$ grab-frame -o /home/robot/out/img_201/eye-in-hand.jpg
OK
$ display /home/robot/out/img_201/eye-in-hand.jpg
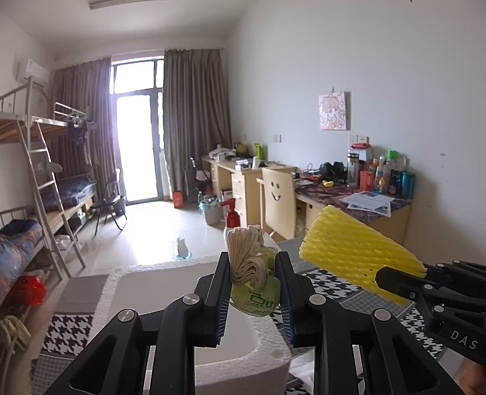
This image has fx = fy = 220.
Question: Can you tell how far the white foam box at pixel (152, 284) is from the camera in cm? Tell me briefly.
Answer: About 24 cm from the camera.

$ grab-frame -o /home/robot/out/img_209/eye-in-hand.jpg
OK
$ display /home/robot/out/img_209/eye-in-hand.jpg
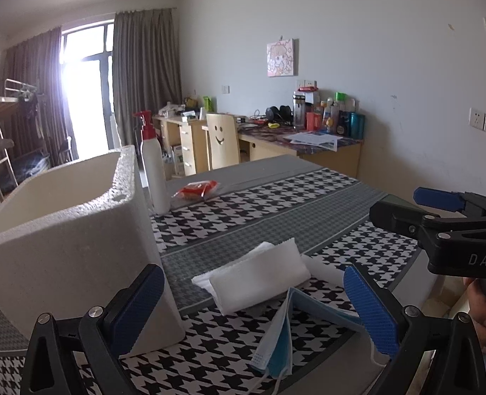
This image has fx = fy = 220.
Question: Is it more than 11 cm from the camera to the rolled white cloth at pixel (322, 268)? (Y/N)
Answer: Y.

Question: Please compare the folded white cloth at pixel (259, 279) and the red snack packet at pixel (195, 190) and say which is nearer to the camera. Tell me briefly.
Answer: The folded white cloth sits closer.

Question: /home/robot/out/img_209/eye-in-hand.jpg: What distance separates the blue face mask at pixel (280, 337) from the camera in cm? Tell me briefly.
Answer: Depth: 15 cm.

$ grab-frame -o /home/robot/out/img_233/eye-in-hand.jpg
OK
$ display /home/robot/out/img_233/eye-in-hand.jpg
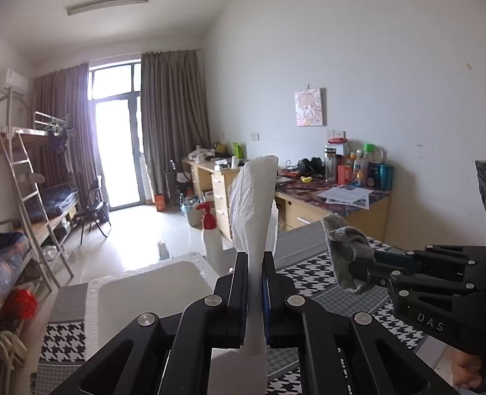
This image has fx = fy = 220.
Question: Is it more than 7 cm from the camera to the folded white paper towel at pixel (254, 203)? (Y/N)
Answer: Y.

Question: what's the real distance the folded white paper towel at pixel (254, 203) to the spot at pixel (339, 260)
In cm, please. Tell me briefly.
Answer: Roughly 11 cm.

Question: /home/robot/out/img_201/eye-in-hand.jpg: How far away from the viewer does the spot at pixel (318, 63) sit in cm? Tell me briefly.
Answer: The depth is 152 cm.

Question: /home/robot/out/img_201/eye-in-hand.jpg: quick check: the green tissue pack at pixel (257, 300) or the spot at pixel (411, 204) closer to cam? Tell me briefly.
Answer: That would be the green tissue pack at pixel (257, 300).

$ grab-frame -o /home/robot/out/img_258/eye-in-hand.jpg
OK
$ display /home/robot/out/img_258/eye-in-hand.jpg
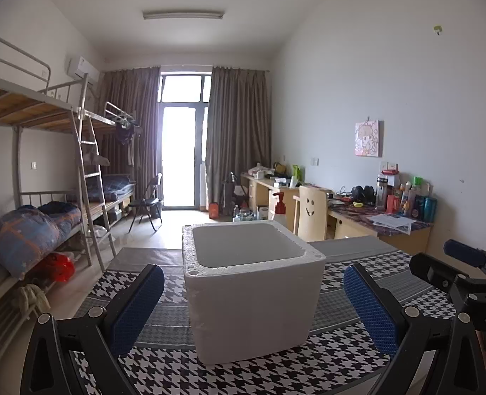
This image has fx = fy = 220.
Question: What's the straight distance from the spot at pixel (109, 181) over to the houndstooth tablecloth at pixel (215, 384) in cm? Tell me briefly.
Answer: Approximately 365 cm.

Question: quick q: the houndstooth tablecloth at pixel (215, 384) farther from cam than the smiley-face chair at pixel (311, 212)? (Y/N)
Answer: N.

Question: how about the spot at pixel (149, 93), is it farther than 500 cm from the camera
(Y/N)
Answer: N.

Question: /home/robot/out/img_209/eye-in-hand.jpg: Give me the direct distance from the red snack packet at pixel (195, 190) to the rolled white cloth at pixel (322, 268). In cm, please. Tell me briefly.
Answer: Roughly 30 cm.

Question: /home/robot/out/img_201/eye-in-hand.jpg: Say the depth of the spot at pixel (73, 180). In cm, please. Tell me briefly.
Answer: It's about 277 cm away.

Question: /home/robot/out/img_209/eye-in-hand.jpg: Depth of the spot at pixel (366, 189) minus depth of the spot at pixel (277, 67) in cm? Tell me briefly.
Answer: That's about -97 cm.

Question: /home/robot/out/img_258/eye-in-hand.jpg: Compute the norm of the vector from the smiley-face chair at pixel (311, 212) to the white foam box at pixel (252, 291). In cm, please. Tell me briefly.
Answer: About 127 cm apart.

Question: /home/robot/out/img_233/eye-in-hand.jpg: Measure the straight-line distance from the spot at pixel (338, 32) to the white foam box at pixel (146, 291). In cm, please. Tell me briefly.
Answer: That's roughly 171 cm.

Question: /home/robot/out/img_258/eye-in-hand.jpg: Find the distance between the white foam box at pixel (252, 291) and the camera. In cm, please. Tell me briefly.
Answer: About 23 cm from the camera.

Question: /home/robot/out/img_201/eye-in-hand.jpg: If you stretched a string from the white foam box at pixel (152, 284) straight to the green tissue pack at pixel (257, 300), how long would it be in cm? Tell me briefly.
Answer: Just about 20 cm.

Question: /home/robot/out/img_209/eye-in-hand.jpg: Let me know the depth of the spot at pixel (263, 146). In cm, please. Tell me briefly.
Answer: The camera is 100 cm from the spot at pixel (263, 146).

